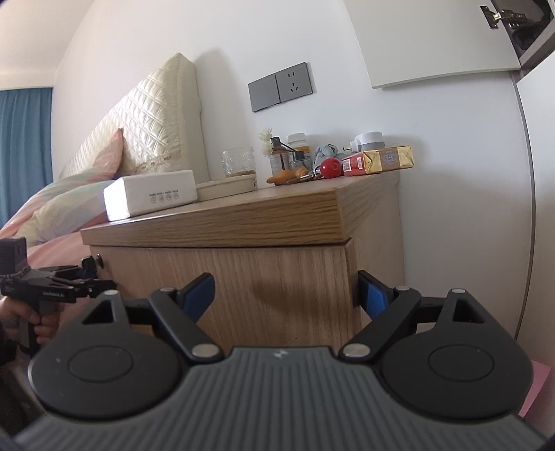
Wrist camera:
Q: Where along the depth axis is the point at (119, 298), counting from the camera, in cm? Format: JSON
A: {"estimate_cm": 7.5}
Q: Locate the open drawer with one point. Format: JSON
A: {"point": null}
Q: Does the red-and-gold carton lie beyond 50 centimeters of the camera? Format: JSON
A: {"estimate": false}
